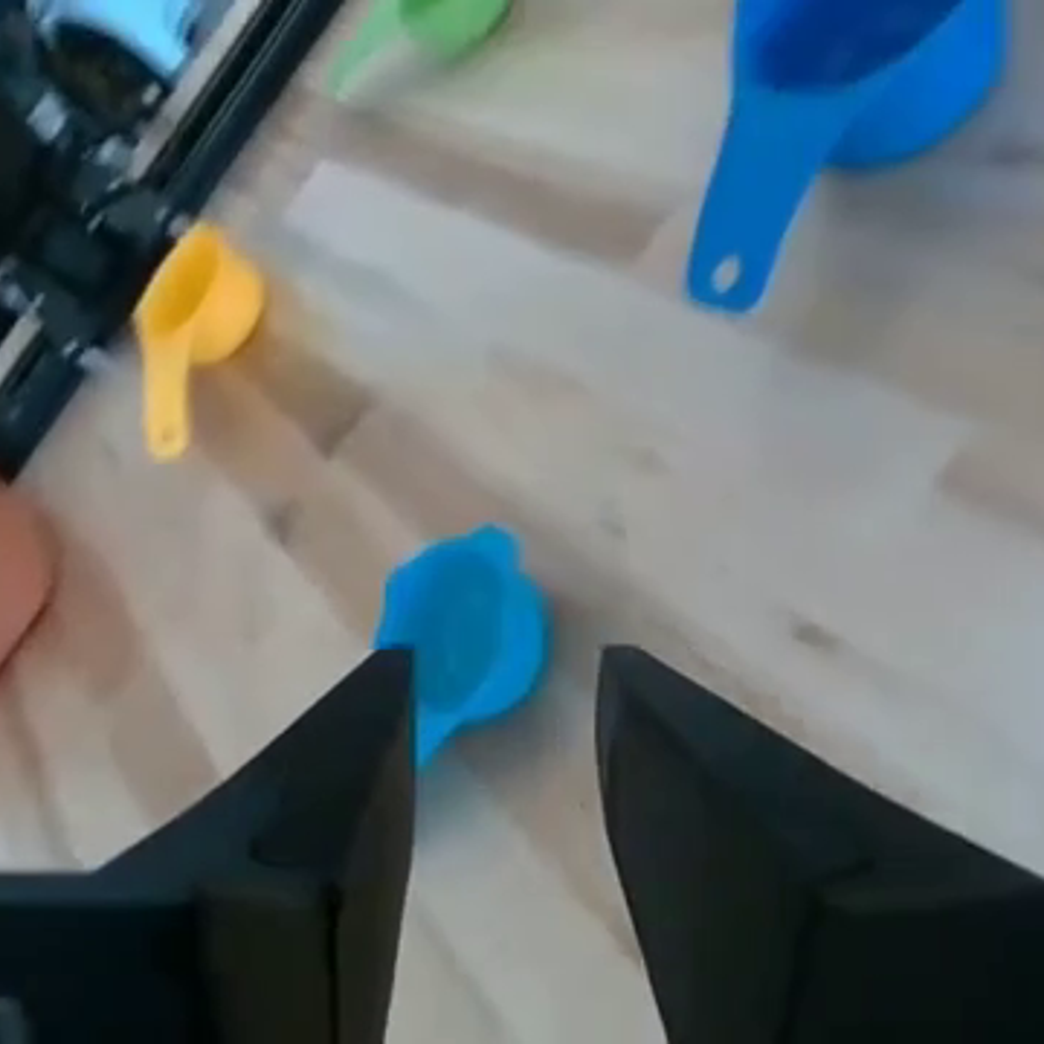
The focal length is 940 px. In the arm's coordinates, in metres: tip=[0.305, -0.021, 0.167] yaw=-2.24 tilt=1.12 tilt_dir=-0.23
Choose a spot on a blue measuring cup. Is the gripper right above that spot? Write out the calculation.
Blue measuring cup: pixel (862, 73)
Spot straight below the gripper: (958, 922)
Offset right in the picture ≈ 0.055 m (measured in the arm's xy plane; from this camera angle, the point appears left of the landing spot)
Offset up in the picture ≈ 0.231 m
Picture right, in the arm's axes = (cos(yaw), sin(yaw)) = (cos(-2.24), sin(-2.24)) = (-0.620, -0.784)
Picture up, in the arm's axes = (-sin(yaw), cos(yaw)) = (0.784, -0.620)
Move = offset right × picture right + offset up × picture up = 0.055 × (-0.620, -0.784) + 0.231 × (0.784, -0.620) = (0.147, -0.186) m
Goal = tip + move = (0.305, -0.021) + (0.147, -0.186) = (0.452, -0.207) m
Length of the move = √(0.147² + (-0.186)²) = 0.237 m
Lined up (within 0.02 m)? 0.237 ≥ 0.02, so no
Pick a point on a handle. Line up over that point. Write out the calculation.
Handle: pixel (787, 129)
Spot straight below the gripper: (958, 922)
Offset right in the picture ≈ 0.031 m (measured in the arm's xy plane; from this camera angle, the point appears left of the landing spot)
Offset up in the picture ≈ 0.216 m
Picture right, in the arm's axes = (cos(yaw), sin(yaw)) = (cos(-2.24), sin(-2.24)) = (-0.620, -0.784)
Picture up, in the arm's axes = (-sin(yaw), cos(yaw)) = (0.784, -0.620)
Move = offset right × picture right + offset up × picture up = 0.031 × (-0.620, -0.784) + 0.216 × (0.784, -0.620) = (0.150, -0.158) m
Goal = tip + move = (0.305, -0.021) + (0.150, -0.158) = (0.455, -0.179) m
Length of the move = √(0.150² + (-0.158)²) = 0.218 m
Lined up to begin with (within 0.02 m)? 0.218 ≥ 0.02, so no
